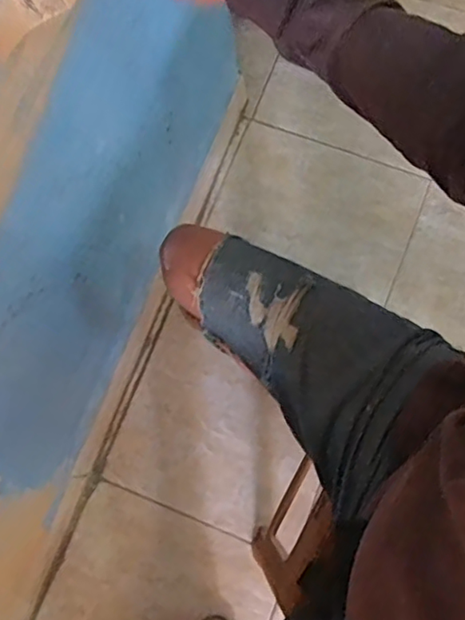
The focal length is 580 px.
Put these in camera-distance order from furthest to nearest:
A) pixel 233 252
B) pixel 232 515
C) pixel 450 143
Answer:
pixel 232 515 → pixel 233 252 → pixel 450 143

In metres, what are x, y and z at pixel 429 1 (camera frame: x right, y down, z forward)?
(0.452, -0.707, 1.357)

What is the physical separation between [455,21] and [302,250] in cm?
66.8

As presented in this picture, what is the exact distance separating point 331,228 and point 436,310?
10.55 inches

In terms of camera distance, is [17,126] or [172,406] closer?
[17,126]

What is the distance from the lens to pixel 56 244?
721mm

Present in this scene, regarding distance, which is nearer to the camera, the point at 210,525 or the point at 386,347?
the point at 386,347

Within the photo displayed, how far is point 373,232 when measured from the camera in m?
1.188

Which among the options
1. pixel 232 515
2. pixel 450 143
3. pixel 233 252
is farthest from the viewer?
pixel 232 515

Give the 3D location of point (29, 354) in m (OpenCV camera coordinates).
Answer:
(-0.260, 0.057, 0.754)

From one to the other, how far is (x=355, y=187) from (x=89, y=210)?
24.87 inches

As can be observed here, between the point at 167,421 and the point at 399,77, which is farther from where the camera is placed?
the point at 167,421

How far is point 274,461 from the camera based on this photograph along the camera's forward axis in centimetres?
108.3

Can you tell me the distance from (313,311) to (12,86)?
35.5cm

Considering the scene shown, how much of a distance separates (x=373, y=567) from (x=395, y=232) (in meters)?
0.885

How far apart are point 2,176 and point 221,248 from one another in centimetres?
23.0

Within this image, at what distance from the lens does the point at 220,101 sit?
111.5cm

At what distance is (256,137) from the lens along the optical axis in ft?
4.102

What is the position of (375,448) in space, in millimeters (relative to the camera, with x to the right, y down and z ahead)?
(130, 125, 520)

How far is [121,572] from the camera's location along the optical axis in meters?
1.074

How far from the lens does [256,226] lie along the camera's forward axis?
121.1cm

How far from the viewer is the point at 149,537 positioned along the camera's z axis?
1.083 m

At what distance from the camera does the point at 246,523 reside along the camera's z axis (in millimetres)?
1065
